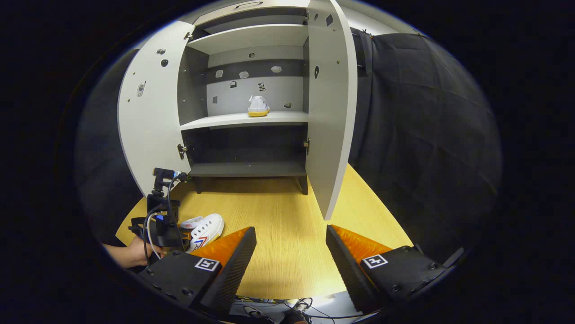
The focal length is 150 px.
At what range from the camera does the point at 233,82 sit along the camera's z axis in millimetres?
564

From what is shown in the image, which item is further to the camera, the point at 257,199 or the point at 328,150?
the point at 257,199

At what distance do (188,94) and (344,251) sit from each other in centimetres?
70.0

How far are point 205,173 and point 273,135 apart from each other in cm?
40.7

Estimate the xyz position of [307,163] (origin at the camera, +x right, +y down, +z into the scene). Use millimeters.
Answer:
(61, -8, 455)

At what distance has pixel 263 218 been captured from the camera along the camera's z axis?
1.466ft

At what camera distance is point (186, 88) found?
387mm

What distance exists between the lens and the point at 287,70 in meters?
0.55

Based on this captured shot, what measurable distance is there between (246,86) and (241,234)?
0.71 m

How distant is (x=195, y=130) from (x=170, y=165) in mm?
239

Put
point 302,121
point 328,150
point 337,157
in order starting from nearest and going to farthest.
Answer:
point 337,157 < point 328,150 < point 302,121

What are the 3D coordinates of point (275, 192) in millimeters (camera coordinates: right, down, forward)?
(-55, 122, 572)

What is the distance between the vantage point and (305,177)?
0.53 m

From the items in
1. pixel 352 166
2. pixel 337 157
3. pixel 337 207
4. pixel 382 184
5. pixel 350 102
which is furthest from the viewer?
pixel 352 166

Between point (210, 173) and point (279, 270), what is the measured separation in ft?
1.41

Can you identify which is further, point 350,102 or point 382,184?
point 382,184

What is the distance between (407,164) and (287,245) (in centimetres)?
84.3

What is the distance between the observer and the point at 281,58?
51.1 cm

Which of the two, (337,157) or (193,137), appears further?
(193,137)

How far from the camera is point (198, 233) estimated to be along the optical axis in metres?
0.28

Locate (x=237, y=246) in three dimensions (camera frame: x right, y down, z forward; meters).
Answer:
(-0.044, 0.079, 0.100)

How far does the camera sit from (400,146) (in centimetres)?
70.1

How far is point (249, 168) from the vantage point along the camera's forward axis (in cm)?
51.4
